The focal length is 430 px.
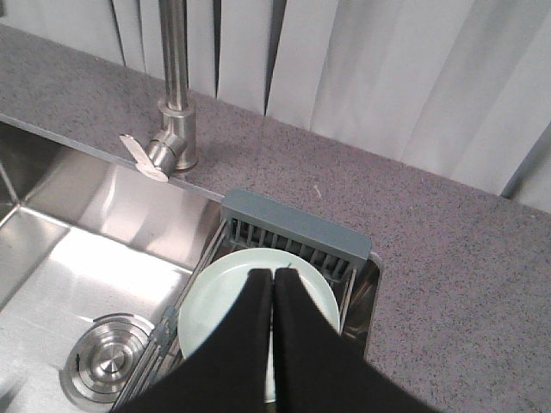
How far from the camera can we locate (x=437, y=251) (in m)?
0.520

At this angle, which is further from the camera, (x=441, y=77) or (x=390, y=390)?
(x=441, y=77)

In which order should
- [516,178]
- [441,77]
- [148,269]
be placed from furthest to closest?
[148,269] > [516,178] > [441,77]

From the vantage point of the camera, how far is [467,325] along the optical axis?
45.8 centimetres

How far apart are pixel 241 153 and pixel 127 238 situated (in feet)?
0.738

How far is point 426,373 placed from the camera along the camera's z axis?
1.373ft

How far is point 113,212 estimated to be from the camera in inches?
24.18

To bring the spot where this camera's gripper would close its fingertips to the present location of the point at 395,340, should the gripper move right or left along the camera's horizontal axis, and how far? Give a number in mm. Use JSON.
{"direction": "right", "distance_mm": 123}

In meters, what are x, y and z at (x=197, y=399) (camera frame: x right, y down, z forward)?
(-0.011, 0.029, 0.060)

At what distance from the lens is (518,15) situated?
44.8 centimetres

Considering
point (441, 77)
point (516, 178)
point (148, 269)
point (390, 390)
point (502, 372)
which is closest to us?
point (390, 390)

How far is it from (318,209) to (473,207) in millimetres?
213

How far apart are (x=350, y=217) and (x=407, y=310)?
0.131 m

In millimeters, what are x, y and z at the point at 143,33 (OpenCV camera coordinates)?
(-191, -232, 628)

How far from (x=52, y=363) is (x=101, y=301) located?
9.6 cm

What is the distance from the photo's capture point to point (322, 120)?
621mm

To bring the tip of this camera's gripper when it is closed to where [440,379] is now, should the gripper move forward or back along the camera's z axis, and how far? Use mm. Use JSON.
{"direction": "forward", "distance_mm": 297}

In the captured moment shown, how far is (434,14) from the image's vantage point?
467mm

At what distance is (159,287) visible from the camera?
635 mm

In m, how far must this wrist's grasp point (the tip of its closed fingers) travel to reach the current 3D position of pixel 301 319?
0.033

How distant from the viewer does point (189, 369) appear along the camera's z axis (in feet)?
0.229

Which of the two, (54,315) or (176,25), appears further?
(54,315)

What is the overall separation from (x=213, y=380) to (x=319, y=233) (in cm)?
45.1

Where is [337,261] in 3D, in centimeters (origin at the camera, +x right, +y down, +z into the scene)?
(7.6, 8.3, 51.1)

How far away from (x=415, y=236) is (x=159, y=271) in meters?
0.373

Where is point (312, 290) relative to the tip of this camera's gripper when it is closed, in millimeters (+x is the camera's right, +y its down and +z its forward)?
(44, 84, 381)

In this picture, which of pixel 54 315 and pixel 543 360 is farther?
pixel 54 315
